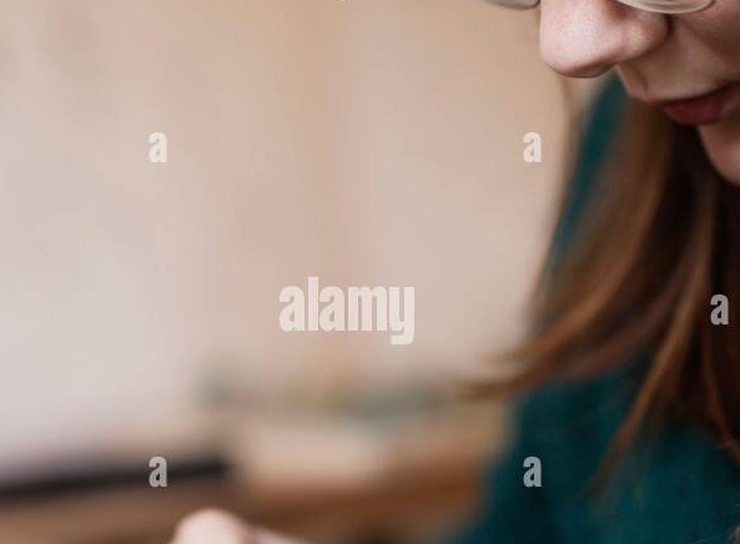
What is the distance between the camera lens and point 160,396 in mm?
2216

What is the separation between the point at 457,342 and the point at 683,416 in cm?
154

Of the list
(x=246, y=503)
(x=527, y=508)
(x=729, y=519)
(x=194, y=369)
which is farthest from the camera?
(x=194, y=369)

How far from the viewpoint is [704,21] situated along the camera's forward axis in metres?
0.69

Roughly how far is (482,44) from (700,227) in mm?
1626

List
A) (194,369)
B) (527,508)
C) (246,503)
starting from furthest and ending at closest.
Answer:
(194,369), (246,503), (527,508)

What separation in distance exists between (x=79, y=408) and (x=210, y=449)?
0.28 meters

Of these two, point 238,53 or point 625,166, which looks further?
point 238,53

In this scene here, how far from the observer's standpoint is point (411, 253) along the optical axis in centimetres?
244

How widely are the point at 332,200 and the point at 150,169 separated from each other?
31 cm

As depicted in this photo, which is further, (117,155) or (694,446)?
(117,155)

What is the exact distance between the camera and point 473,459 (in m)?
2.10

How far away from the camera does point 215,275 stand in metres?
2.25

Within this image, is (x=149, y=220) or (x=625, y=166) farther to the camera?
(x=149, y=220)

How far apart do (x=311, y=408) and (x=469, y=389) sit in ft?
4.03

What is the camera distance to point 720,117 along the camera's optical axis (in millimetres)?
754

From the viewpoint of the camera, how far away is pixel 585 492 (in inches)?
39.2

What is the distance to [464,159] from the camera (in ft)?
8.07

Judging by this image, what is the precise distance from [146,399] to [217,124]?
0.40 metres

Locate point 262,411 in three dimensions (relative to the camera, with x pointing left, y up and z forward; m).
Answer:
(0.15, -0.20, 2.22)

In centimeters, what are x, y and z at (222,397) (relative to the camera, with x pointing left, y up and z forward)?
(21, -18, 224)

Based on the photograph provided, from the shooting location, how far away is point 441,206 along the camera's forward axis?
2.46m

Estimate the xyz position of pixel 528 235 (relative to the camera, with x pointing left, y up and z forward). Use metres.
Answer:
(-0.25, 0.06, 2.51)
